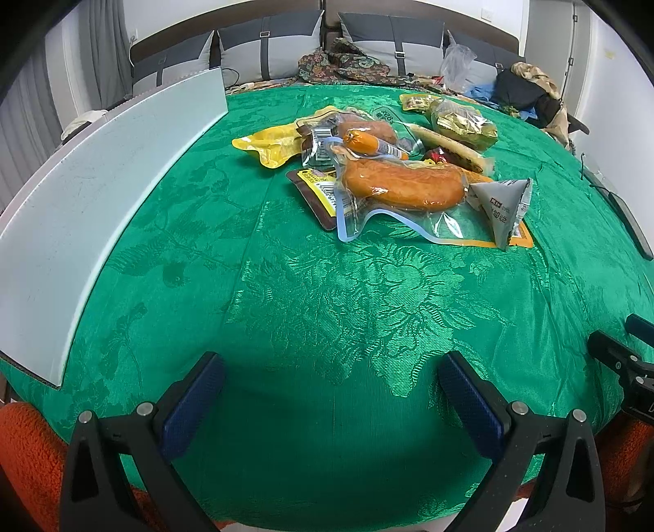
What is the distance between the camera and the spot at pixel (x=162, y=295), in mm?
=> 130
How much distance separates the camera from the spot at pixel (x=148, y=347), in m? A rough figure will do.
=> 0.11
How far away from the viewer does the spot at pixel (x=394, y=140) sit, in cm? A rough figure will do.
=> 21
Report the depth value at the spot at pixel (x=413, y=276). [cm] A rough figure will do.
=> 14
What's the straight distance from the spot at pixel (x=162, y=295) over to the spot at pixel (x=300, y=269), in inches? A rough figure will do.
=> 3
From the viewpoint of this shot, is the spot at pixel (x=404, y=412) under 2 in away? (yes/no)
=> no
